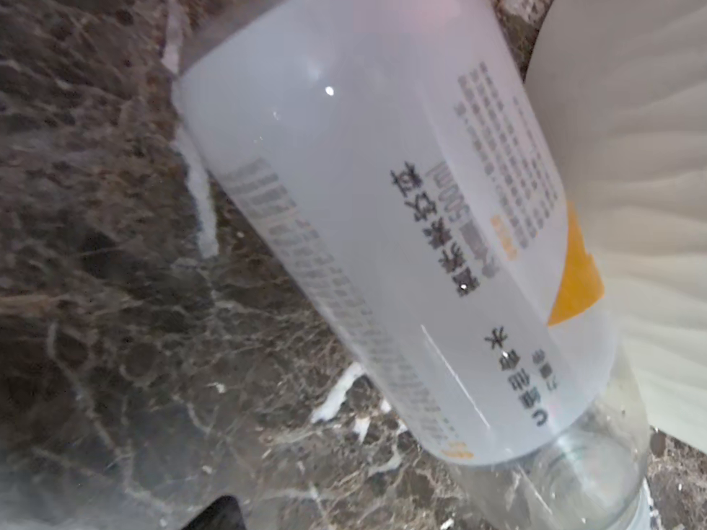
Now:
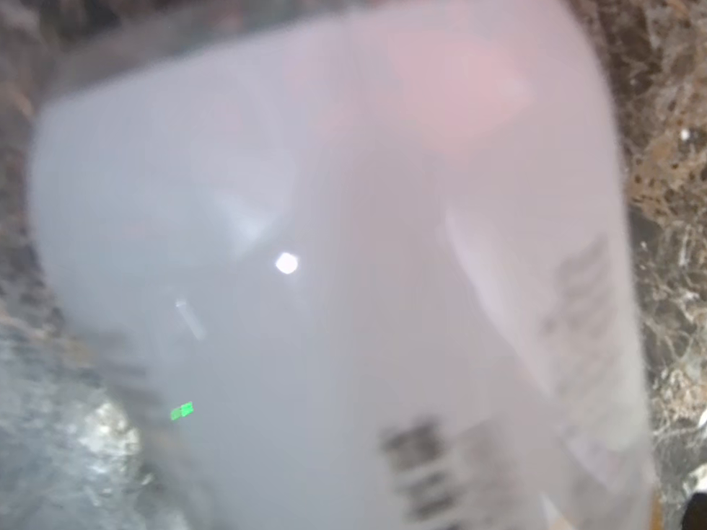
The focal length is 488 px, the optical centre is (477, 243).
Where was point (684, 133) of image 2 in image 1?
hidden
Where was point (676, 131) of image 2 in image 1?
hidden
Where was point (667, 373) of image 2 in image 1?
hidden
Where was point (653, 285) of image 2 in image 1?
hidden
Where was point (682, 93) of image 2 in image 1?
hidden
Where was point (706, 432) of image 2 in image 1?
hidden
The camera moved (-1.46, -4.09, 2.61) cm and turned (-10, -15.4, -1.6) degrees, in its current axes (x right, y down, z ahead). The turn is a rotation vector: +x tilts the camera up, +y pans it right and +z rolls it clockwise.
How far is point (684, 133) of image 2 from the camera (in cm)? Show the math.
Same point in image 1: hidden, so can't triangulate
Depth by eye ≈ 13.2 cm
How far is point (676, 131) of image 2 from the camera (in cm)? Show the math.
Same point in image 1: hidden, so can't triangulate
Depth by eye ≈ 13.1 cm
